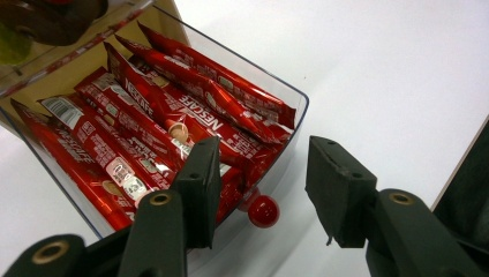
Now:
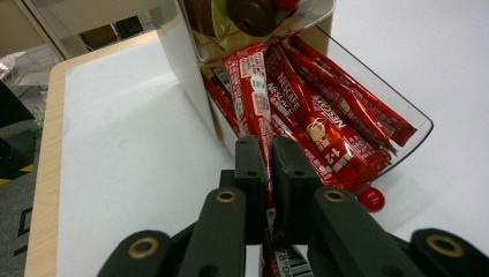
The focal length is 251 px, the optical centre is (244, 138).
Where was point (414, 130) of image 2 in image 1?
[294, 111]
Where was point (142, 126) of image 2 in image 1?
[5, 188]
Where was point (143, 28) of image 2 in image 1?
hidden
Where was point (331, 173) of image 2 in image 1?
hidden
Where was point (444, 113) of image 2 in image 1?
[341, 73]
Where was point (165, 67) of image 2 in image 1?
hidden
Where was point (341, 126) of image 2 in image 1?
[217, 127]
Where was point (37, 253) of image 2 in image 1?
out of view
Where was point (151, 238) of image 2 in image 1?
on the gripper
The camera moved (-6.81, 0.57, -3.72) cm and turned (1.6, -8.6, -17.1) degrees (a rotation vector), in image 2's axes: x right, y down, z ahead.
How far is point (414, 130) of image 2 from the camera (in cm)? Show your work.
Match in image 1: (294, 111)
Lens distortion: small
With the camera's turn undone = (294, 111) rotated by (-1.6, 8.6, 17.1) degrees = (339, 139)
Disparity in x = 339 − 414 = -75 px
Pixels from centre = 339 − 244 = 95 px
Depth = (focal length × move right − pixels from centre × move ahead) ÷ disparity = (251 × (-6.81) − 95 × (-3.72)) ÷ (-75) = (-1709.31 − (-353.4)) ÷ (-75) = -1355.91 ÷ (-75) = 18.1 cm
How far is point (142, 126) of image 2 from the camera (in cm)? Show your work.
Match in image 1: (5, 188)
Lens distortion: small
With the camera's turn undone = (5, 188) rotated by (-1.6, 8.6, 17.1) degrees = (63, 130)
Disparity in x = 63 − 142 = -79 px
Pixels from centre = 63 − 244 = -181 px
Depth = (focal length × move right − pixels from centre × move ahead) ÷ disparity = (251 × (-6.81) − (-181) × (-3.72)) ÷ (-79) = (-1709.31 − 673.32) ÷ (-79) = -2382.63 ÷ (-79) = 30.2 cm
